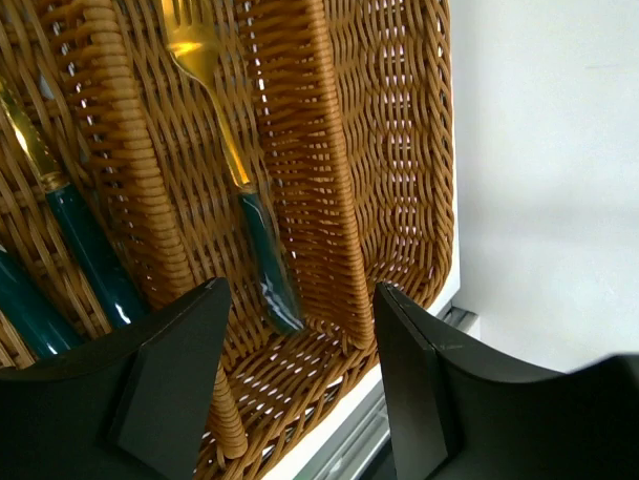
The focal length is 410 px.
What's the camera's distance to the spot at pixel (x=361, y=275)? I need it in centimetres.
20.6 cm

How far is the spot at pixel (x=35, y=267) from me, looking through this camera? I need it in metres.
0.146 m

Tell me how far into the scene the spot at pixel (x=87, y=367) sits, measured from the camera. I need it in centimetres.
6.9 cm

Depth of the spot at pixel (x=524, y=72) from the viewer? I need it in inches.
14.4 in

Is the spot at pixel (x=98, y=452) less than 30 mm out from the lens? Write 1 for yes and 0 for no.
0

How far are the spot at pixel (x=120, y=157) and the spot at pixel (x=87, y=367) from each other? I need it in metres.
0.075 m

